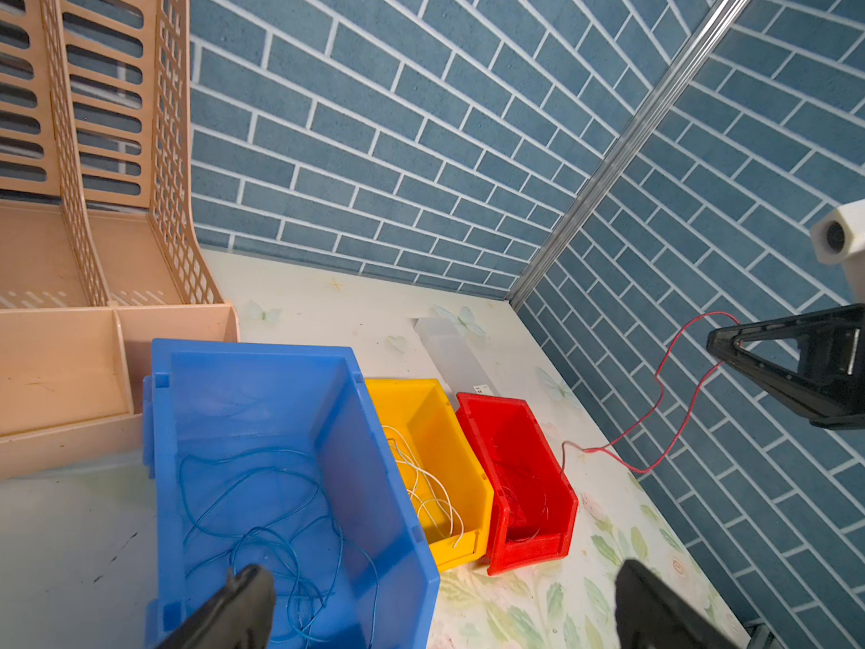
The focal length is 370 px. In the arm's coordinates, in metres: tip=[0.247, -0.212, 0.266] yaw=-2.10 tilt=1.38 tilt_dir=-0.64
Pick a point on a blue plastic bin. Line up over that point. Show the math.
Blue plastic bin: pixel (229, 398)
Going straight down, the gripper lands: below the image
Error right in the image ≈ -0.091 m
Error up in the image ≈ 0.180 m
Image right, in the arm's axes = (cos(yaw), sin(yaw)) = (cos(-2.10), sin(-2.10)) = (-0.505, -0.863)
Image up, in the arm's axes = (-sin(yaw), cos(yaw)) = (0.863, -0.505)
Move = error right × image right + error up × image up = -0.091 × (-0.505, -0.863) + 0.180 × (0.863, -0.505) = (0.201, -0.012) m
Target = tip + move = (0.247, -0.212) + (0.201, -0.012) = (0.448, -0.224) m
Distance to move = √(0.201² + (-0.012)²) = 0.201 m
Lined up before the move (within 0.02 m)? 0.201 ≥ 0.02, so no
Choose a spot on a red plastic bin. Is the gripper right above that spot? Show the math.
Red plastic bin: pixel (533, 518)
Going straight down, the gripper lands: below the image
Error right in the image ≈ 0.268 m
Error up in the image ≈ 0.198 m
Image right, in the arm's axes = (cos(yaw), sin(yaw)) = (cos(-2.10), sin(-2.10)) = (-0.505, -0.863)
Image up, in the arm's axes = (-sin(yaw), cos(yaw)) = (0.863, -0.505)
Move = error right × image right + error up × image up = 0.268 × (-0.505, -0.863) + 0.198 × (0.863, -0.505) = (0.036, -0.331) m
Target = tip + move = (0.247, -0.212) + (0.036, -0.331) = (0.283, -0.543) m
Distance to move = √(0.036² + (-0.331)²) = 0.333 m
Lined up (within 0.02 m)? 0.333 ≥ 0.02, so no
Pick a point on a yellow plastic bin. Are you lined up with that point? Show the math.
Yellow plastic bin: pixel (426, 437)
Going straight down, the gripper lands: below the image
Error right in the image ≈ 0.108 m
Error up in the image ≈ 0.241 m
Image right, in the arm's axes = (cos(yaw), sin(yaw)) = (cos(-2.10), sin(-2.10)) = (-0.505, -0.863)
Image up, in the arm's axes = (-sin(yaw), cos(yaw)) = (0.863, -0.505)
Move = error right × image right + error up × image up = 0.108 × (-0.505, -0.863) + 0.241 × (0.863, -0.505) = (0.153, -0.215) m
Target = tip + move = (0.247, -0.212) + (0.153, -0.215) = (0.400, -0.427) m
Distance to move = √(0.153² + (-0.215)²) = 0.264 m
Lined up (within 0.02 m)? 0.264 ≥ 0.02, so no
